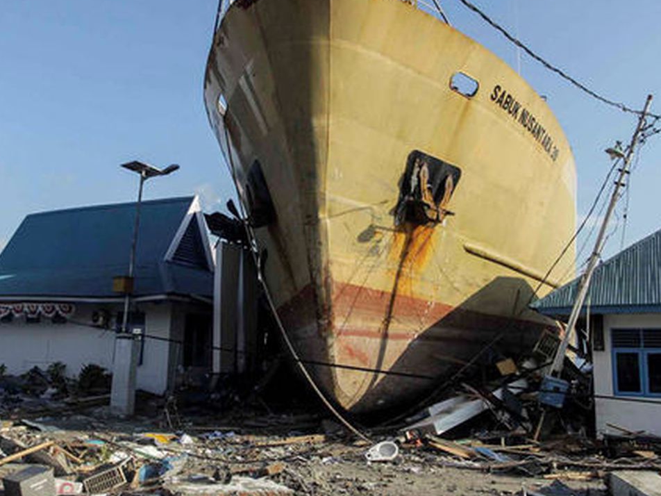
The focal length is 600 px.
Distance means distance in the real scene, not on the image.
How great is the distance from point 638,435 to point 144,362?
1144 cm

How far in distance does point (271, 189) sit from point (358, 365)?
3310 mm

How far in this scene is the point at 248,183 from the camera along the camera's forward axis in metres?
11.3

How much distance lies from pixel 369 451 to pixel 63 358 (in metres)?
11.5

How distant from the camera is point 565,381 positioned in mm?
10885

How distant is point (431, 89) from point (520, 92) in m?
2.66

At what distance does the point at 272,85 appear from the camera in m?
9.64

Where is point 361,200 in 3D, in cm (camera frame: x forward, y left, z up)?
(945, -48, 75)

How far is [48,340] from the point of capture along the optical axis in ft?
55.5

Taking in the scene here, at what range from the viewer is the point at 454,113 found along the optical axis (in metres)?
10.2

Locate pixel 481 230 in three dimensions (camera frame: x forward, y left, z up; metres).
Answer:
(11.26, -2.79, 0.32)

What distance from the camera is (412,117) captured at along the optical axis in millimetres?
9789

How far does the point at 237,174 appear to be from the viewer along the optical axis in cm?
1257

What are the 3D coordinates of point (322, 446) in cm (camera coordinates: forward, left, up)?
(917, 13, -303)

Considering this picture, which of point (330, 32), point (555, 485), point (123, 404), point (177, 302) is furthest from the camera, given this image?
point (177, 302)

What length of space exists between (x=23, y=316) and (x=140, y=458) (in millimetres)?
11370

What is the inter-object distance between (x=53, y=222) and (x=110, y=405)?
11.5 meters

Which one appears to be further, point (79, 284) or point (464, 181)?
point (79, 284)

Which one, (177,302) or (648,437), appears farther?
(177,302)

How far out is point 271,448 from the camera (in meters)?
8.99

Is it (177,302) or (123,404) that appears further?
(177,302)

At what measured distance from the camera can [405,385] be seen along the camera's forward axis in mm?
10420

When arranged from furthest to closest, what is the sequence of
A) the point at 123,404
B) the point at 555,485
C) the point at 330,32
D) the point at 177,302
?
the point at 177,302 > the point at 123,404 > the point at 330,32 > the point at 555,485
